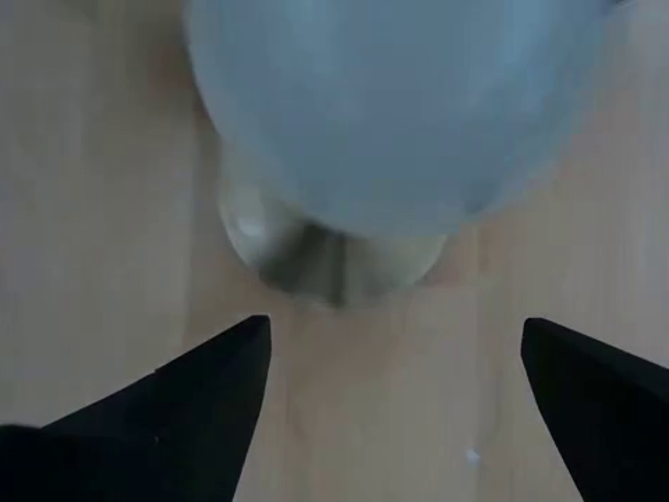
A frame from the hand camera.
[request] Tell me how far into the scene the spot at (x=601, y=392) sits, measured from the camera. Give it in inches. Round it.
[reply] 3 in.
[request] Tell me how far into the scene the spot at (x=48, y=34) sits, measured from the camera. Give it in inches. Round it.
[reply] 8 in.
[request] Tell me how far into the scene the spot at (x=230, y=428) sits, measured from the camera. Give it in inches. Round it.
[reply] 3 in.
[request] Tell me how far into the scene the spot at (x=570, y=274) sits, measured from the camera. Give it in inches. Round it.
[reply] 9 in.
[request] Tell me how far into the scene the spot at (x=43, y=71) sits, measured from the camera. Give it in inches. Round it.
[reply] 8 in.
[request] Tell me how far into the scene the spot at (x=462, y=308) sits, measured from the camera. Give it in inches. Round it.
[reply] 9 in.
